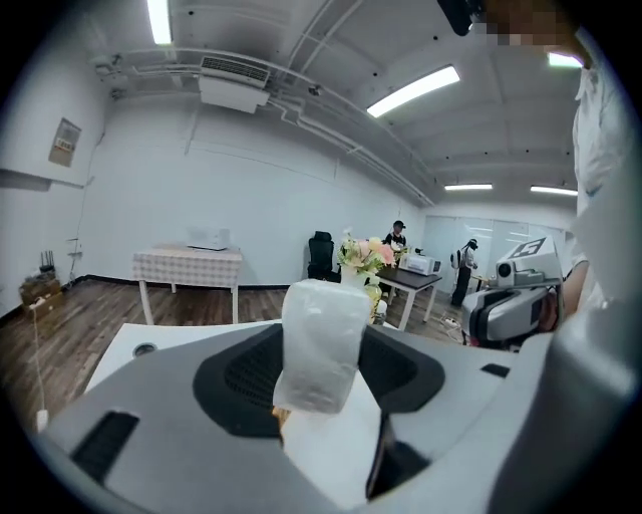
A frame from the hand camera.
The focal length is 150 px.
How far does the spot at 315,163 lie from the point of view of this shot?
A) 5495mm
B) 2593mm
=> B)
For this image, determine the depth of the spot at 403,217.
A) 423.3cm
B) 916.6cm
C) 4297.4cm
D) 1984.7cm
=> A)
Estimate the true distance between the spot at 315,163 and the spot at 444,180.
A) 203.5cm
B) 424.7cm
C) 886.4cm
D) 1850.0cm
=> B)
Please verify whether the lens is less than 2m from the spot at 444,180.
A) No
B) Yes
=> A)
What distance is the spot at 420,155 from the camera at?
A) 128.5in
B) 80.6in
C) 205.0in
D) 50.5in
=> A)
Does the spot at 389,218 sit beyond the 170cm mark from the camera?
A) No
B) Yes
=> B)
